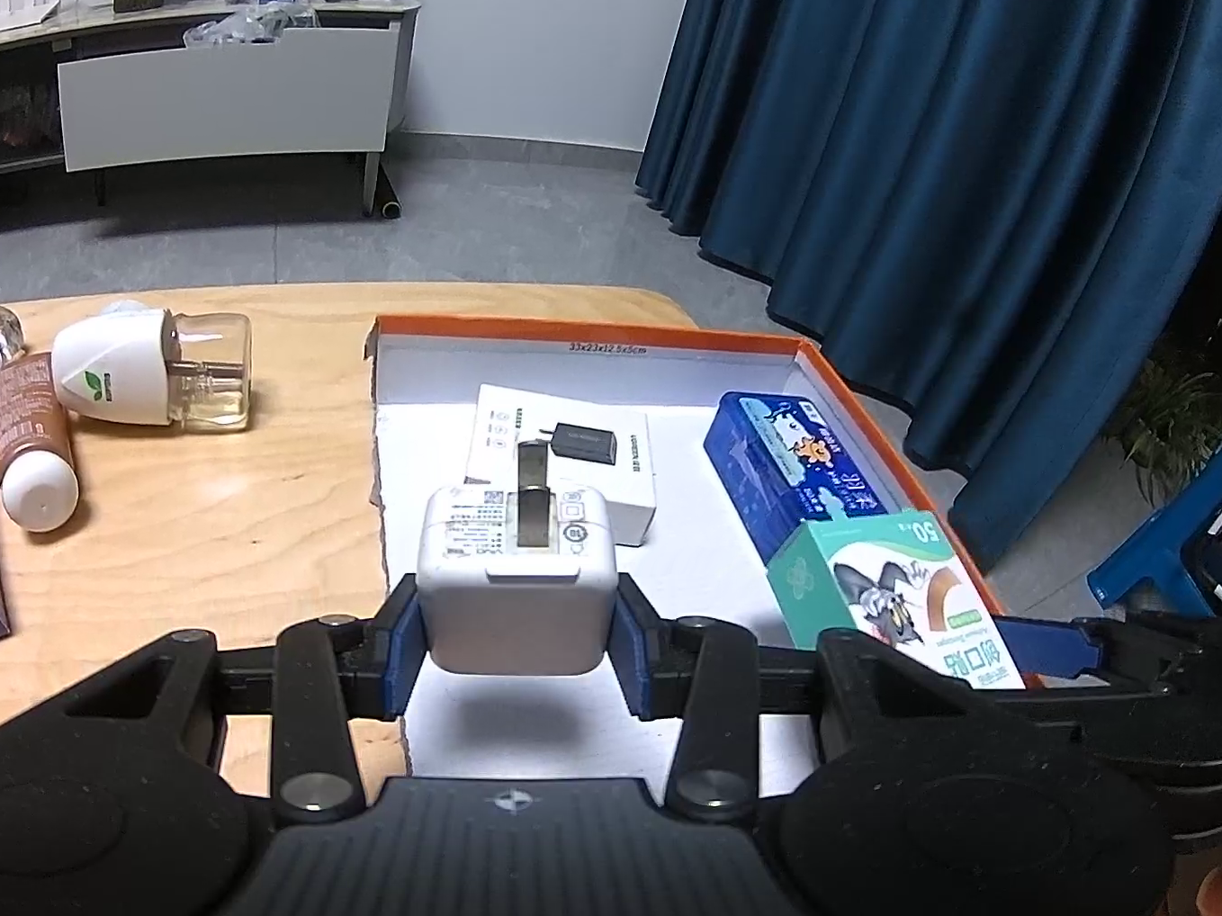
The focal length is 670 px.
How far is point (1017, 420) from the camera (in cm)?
79.0
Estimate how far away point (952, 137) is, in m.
0.83
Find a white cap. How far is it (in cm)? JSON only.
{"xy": [37, 487], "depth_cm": 20.4}
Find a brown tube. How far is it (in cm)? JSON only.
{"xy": [27, 421], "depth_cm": 22.1}
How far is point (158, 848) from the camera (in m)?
0.05
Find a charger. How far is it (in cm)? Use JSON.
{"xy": [517, 579], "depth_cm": 12.3}
